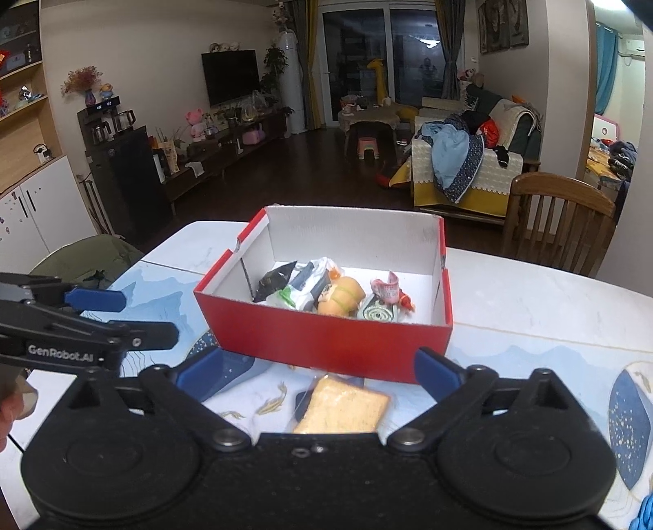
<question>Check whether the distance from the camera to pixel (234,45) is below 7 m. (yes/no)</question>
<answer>yes</answer>
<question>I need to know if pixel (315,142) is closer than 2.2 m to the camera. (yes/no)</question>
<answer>no</answer>
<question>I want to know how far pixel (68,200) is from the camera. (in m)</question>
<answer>1.46 m</answer>
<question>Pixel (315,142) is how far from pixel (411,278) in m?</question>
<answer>3.89 m</answer>
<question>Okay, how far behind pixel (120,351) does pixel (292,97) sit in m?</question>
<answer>3.92 m</answer>
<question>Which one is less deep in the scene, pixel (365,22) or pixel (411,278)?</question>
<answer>pixel (411,278)</answer>
